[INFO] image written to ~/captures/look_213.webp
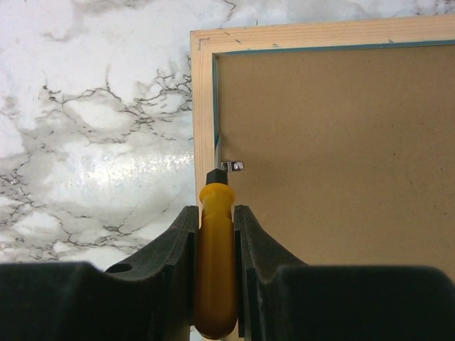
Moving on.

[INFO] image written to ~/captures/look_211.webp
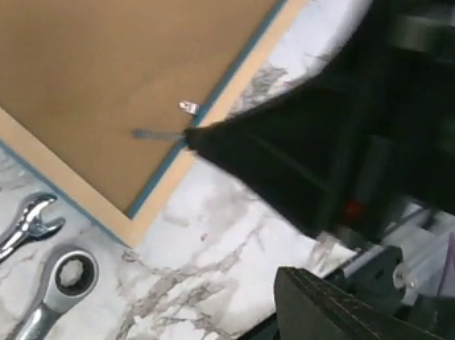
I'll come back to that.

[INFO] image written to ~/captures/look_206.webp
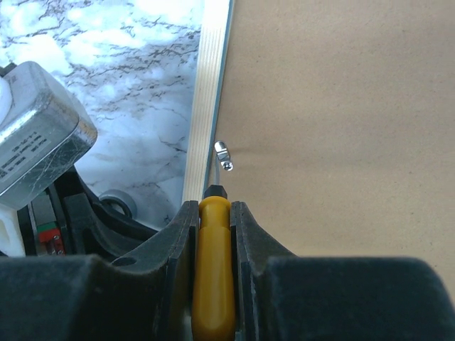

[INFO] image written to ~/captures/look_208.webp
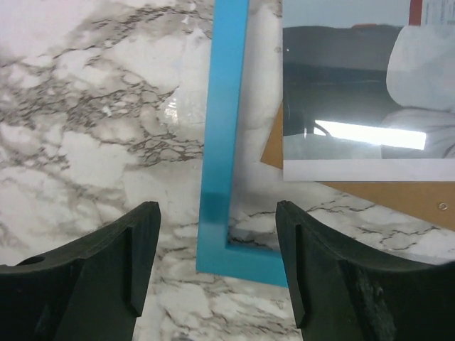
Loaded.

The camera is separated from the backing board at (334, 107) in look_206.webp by 180mm.
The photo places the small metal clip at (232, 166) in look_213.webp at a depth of 203mm.
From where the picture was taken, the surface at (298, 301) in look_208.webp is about 110mm away.
